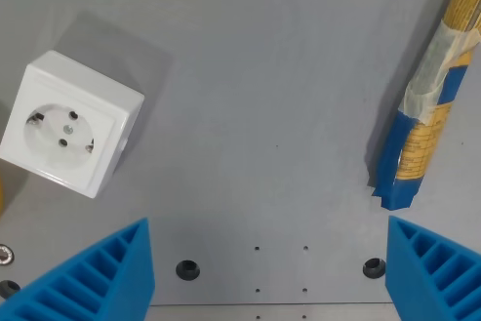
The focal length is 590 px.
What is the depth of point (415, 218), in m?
0.428
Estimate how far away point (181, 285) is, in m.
0.450
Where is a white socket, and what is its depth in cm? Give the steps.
Position in the image: (72, 118)
Endpoints: (44, 177), (92, 69)
Span in pixels = sqrt((92 - 44)^2 + (177 - 69)^2) = 118 px
True span ≈ 7.4 cm
Distance from the camera = focal length * true span / span in pixels = 590 * 7.4 / 118 = 37.0 cm
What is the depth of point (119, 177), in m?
0.412
